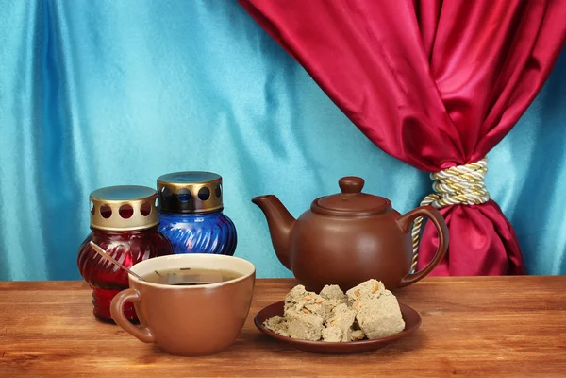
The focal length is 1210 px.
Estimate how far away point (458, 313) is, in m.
1.353
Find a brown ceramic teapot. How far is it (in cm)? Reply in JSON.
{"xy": [348, 239], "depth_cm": 133.6}
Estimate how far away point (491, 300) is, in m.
1.394
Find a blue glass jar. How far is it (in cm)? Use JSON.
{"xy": [194, 214], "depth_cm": 141.6}
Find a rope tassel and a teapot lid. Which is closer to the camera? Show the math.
Rope tassel: pixel (453, 193), depth ≈ 167.0 cm
Teapot lid: pixel (351, 199), depth ≈ 137.5 cm
Depths: 137.5 < 167.0
Answer: teapot lid
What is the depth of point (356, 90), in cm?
163.7
